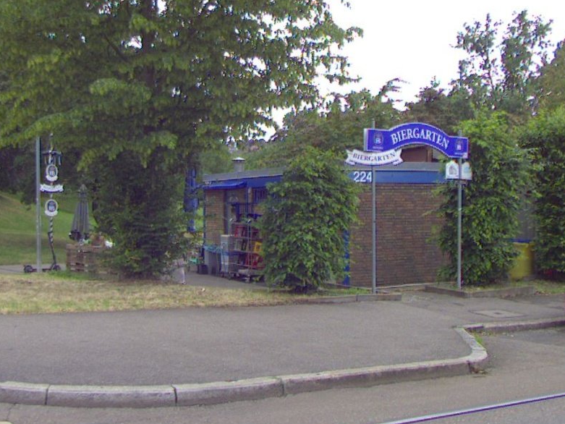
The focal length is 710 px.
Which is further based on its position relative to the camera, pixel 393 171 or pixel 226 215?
pixel 226 215

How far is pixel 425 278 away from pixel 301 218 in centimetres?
656

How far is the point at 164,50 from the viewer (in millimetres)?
10958

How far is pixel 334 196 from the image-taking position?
40.3ft

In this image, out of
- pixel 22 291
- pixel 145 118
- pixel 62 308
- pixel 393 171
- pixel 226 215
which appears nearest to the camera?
pixel 62 308

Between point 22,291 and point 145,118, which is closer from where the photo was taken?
point 22,291

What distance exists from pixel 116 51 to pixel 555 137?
978cm

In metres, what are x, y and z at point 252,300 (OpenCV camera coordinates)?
(-0.47, 1.27, 10.65)

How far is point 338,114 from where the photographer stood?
29.2 meters

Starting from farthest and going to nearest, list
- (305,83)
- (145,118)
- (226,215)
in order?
1. (226,215)
2. (145,118)
3. (305,83)

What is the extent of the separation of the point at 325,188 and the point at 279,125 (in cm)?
1883

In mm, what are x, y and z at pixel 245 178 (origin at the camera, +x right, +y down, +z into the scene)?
(-1068, -897, 19853)

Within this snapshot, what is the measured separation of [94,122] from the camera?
11.7 m

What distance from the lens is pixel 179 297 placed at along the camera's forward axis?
1036 centimetres

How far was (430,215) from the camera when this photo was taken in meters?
17.5

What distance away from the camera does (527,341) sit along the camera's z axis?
9714 millimetres

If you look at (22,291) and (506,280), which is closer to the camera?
(22,291)

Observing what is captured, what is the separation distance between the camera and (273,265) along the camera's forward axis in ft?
38.7

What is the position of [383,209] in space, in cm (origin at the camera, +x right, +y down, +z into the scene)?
(224, -6, 1677)

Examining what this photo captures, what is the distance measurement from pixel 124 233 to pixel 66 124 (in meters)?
2.32

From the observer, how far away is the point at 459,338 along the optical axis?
878cm

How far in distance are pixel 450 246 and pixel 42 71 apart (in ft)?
26.9

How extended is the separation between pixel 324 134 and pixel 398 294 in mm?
15882
